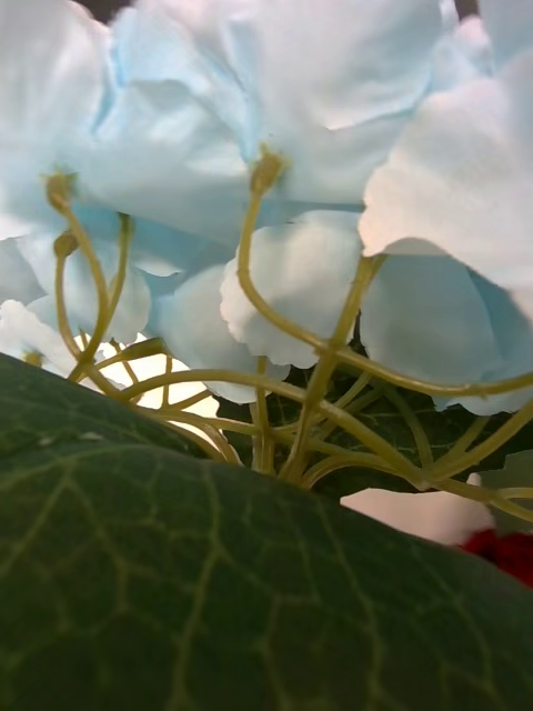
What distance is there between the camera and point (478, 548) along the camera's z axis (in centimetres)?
26.7

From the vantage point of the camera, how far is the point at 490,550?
26.6 cm

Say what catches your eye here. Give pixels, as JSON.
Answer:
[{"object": "big veined green leaf", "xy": [223, 579]}]

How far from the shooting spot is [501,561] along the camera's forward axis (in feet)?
0.847
